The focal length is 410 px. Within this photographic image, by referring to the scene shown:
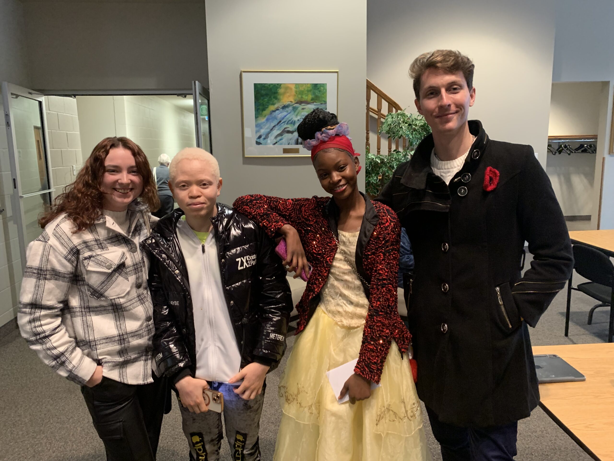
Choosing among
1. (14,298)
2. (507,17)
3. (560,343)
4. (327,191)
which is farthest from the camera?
(507,17)

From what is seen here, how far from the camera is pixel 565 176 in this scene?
24.7 ft

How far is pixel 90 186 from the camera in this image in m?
1.28

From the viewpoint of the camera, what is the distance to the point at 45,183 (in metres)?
4.20

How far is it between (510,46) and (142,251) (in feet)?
18.5

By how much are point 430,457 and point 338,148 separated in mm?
1000

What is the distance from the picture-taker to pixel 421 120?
4266 millimetres

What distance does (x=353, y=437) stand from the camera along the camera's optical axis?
1194mm

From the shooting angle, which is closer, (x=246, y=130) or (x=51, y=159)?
(x=246, y=130)

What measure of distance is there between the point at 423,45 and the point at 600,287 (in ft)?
12.1

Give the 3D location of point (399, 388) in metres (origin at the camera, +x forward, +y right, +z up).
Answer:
(1.18, 0.26, -0.45)

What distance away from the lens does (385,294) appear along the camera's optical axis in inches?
45.4

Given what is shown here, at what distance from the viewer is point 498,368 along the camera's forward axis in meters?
1.18

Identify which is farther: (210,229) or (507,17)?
(507,17)

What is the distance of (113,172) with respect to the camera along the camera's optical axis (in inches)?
50.4

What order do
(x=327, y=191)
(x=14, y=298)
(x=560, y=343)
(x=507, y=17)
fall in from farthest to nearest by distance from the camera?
1. (x=507, y=17)
2. (x=14, y=298)
3. (x=560, y=343)
4. (x=327, y=191)

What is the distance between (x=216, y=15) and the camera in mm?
3492

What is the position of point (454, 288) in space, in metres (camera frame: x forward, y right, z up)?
(1.21, 0.43, -0.17)

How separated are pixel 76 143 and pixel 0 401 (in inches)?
130

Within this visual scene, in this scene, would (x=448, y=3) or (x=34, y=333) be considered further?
(x=448, y=3)

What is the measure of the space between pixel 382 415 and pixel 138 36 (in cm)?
457

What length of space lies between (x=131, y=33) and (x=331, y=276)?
426cm

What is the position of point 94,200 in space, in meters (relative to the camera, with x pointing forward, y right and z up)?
(1.28, -0.66, 0.09)
